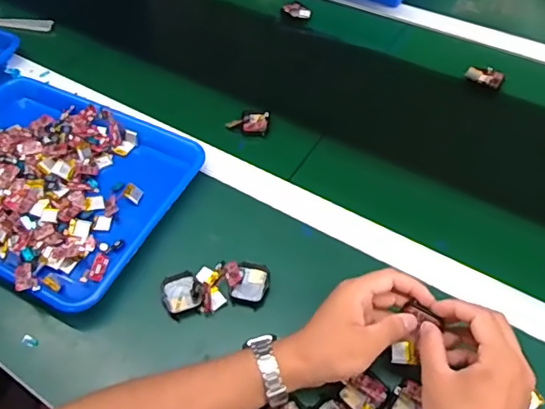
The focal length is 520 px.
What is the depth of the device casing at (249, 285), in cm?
54.3
